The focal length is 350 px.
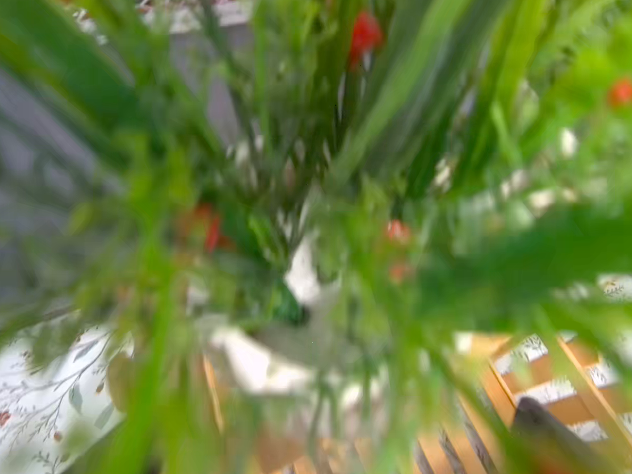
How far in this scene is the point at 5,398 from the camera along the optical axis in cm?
41.2

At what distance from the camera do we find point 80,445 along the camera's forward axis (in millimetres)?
394

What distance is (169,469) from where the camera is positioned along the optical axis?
0.17 m

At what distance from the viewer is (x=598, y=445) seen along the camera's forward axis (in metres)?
0.30

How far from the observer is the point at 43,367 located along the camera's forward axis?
1.398 feet

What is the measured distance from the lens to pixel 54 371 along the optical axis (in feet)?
1.40

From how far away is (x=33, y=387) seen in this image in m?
0.42

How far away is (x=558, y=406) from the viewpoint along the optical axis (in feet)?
1.10

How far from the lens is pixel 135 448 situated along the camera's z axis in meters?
0.09
